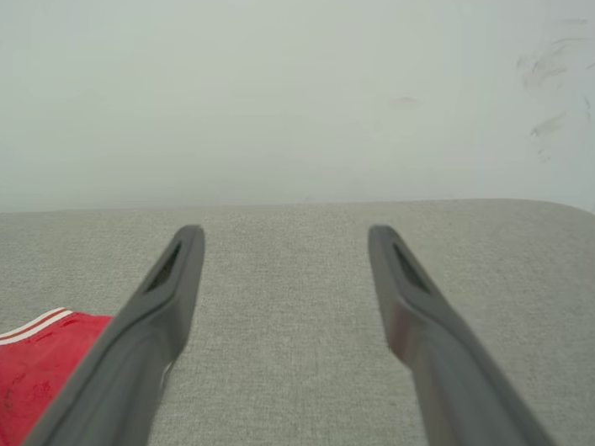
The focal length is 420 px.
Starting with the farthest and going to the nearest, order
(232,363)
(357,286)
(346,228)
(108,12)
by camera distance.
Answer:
(108,12) > (346,228) > (357,286) > (232,363)

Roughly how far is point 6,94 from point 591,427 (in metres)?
0.765

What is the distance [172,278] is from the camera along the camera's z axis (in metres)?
0.088

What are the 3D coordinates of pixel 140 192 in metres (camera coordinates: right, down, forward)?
(-0.259, -0.052, 0.669)

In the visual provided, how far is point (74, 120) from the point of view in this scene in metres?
0.607

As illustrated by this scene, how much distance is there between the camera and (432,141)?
62.0 cm

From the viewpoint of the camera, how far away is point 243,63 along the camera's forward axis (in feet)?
1.844

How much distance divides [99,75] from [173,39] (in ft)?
0.406

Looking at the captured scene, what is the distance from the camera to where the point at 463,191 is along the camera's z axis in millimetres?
661

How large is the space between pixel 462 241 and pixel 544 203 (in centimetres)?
16.6

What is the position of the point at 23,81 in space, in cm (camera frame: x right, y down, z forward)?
(-40.1, -20.9, 57.5)

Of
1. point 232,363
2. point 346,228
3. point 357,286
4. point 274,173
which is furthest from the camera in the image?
point 274,173

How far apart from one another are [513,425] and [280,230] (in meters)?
0.366

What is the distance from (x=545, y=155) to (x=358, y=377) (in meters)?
0.531

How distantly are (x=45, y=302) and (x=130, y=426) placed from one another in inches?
13.04

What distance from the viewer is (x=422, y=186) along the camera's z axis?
65.8 cm

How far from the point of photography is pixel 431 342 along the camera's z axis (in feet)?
0.253

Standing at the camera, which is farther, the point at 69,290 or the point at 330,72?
the point at 330,72

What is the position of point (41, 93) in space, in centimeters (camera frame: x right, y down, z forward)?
(-38.0, -19.2, 58.5)

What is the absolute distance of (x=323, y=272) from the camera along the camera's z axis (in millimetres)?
362

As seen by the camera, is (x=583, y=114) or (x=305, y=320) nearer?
(x=305, y=320)

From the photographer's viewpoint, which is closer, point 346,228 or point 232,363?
point 232,363

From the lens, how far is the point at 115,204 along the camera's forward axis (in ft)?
2.235
